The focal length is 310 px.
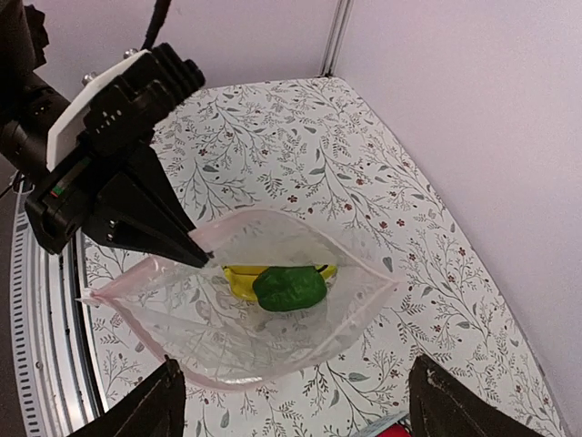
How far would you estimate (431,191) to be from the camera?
637mm

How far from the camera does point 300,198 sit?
568mm

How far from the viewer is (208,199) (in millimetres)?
534

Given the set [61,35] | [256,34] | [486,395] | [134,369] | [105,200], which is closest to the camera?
[105,200]

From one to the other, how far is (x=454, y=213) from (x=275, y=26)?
641 millimetres

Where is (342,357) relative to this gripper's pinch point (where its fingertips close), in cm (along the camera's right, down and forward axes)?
(7.1, 15.2, 32.1)

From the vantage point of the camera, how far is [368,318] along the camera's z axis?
1.490 ft

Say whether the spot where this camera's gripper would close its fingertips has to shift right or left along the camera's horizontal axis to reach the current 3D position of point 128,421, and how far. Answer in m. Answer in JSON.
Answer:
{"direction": "left", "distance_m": 0.041}

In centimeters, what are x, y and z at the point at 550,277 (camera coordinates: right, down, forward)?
(46.4, 11.0, 41.5)

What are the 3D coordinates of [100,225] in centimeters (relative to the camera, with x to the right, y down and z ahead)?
(-11.4, 0.5, 16.0)

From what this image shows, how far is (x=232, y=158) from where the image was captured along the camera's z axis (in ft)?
1.966

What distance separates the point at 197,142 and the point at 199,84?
53.6 cm

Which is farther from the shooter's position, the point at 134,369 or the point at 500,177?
the point at 500,177

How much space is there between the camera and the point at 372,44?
699 millimetres

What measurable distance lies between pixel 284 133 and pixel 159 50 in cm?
58.7

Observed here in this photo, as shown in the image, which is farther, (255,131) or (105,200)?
(255,131)

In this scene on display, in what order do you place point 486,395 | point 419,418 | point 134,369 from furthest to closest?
1. point 486,395
2. point 134,369
3. point 419,418

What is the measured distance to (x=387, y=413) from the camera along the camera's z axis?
0.370 meters

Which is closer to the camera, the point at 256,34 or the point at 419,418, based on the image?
the point at 419,418

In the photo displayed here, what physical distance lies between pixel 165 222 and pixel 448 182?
2.002 ft

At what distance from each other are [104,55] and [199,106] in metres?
0.278

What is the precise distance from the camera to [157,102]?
9.5 cm

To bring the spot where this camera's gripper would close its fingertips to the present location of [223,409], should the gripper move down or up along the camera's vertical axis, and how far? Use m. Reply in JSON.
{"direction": "down", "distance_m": 0.202}

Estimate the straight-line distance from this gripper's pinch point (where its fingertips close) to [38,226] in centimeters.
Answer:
14.5

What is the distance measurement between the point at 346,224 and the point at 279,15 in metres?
0.570

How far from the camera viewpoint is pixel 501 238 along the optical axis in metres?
0.510

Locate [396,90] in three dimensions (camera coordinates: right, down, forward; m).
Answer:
(0.252, -0.304, 0.682)
